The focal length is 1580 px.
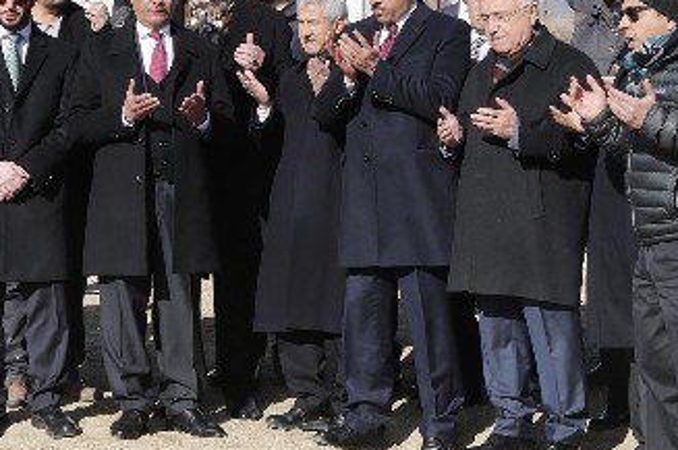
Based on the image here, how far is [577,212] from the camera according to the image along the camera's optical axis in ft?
20.4

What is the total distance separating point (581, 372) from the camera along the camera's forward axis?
6215 mm

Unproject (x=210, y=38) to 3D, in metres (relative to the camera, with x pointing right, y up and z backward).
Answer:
(-0.58, 0.84, -7.07)

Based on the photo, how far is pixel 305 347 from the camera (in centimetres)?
708

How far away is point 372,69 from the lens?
20.9 feet

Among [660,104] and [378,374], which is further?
[378,374]

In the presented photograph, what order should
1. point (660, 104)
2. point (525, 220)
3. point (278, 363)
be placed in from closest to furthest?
point (660, 104)
point (525, 220)
point (278, 363)

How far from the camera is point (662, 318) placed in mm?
5336

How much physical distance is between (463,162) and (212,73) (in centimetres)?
121

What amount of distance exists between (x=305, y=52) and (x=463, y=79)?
780mm

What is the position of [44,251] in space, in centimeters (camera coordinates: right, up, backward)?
(-125, -11, -666)

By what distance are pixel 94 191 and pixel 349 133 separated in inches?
44.1

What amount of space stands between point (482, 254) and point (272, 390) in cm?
197

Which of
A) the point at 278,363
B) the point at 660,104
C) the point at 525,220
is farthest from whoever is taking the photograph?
the point at 278,363

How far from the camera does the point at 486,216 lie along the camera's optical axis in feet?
20.3

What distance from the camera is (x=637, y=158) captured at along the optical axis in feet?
17.5

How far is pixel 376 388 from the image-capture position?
654cm

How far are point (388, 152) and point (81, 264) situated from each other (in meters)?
1.46

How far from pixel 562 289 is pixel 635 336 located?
68cm

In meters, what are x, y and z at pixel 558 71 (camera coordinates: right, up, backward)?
(0.86, 0.60, -6.14)

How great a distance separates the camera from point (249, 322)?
728 cm

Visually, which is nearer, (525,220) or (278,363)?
(525,220)

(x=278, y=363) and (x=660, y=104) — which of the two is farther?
(x=278, y=363)
